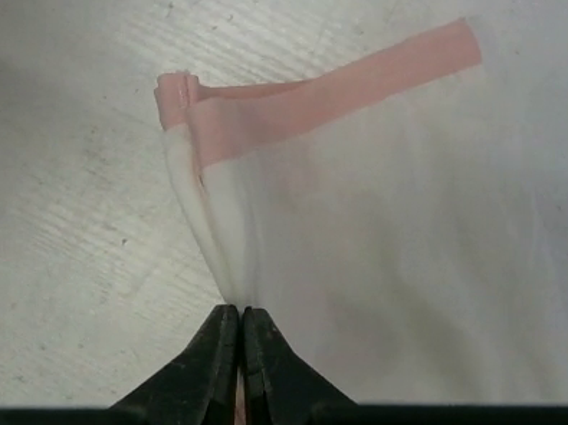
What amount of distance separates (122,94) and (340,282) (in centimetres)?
10.9

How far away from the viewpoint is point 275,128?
0.20 m

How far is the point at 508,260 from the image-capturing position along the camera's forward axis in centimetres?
21.0

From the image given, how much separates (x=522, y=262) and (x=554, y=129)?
1.87 inches

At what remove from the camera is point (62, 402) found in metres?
0.23

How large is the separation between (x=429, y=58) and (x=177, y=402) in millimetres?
162

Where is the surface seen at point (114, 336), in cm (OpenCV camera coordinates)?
(-7.1, 5.2, 22.9)

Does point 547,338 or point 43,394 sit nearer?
point 547,338

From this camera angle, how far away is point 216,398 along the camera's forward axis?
89mm

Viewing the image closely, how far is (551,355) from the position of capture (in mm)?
213

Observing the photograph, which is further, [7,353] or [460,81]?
[7,353]

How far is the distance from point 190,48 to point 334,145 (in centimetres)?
6.4

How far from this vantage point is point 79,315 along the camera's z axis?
0.23 meters

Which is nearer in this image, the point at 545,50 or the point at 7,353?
the point at 545,50

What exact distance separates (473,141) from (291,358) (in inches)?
5.26

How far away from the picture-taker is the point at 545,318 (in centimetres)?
21.1

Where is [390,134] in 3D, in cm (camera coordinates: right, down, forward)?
(3.8, -2.8, 20.7)

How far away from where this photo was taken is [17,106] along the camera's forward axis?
0.719 feet

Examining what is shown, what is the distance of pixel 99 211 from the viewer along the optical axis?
22.2 cm

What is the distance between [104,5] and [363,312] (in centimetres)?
15.0

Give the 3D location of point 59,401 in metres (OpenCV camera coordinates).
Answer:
(-0.097, 0.082, 0.235)
